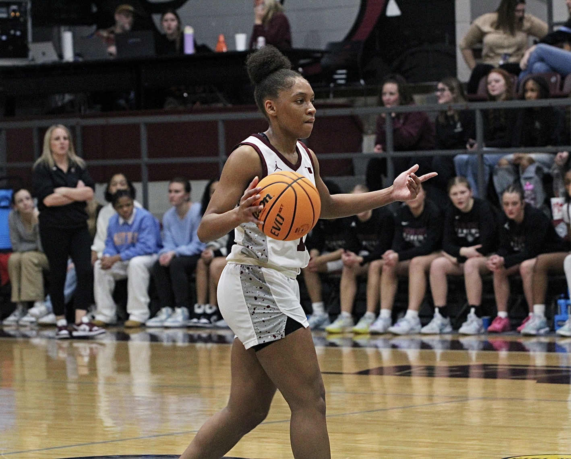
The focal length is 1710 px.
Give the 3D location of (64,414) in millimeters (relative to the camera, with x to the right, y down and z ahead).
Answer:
(-1190, 999, 9226)

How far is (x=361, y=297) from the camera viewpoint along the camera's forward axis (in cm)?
1616

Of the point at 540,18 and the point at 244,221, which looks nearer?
the point at 244,221

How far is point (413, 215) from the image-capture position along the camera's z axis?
50.6 ft

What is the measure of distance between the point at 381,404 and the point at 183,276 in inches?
300

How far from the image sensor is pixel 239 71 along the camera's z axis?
19457 millimetres

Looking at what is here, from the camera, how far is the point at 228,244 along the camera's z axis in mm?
16455

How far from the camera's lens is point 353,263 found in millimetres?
15411

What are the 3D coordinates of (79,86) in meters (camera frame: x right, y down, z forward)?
(-2.48, -1.72, 20.63)

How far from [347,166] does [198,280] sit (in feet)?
6.25

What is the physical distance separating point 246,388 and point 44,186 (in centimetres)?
940

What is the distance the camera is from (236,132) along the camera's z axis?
60.3 feet

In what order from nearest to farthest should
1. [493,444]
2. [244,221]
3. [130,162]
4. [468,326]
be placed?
[244,221], [493,444], [468,326], [130,162]

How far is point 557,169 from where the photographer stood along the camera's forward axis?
14883 mm

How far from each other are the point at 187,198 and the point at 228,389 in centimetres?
688

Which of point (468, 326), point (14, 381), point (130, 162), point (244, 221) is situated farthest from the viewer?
point (130, 162)

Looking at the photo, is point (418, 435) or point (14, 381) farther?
point (14, 381)

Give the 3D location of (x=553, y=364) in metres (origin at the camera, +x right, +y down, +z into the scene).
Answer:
(1.79, 0.90, 11.47)

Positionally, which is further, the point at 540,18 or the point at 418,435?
the point at 540,18

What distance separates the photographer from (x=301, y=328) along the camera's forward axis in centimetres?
571

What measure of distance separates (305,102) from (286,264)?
572 mm

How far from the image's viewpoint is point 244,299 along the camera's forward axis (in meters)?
5.80

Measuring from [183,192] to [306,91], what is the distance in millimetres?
11168
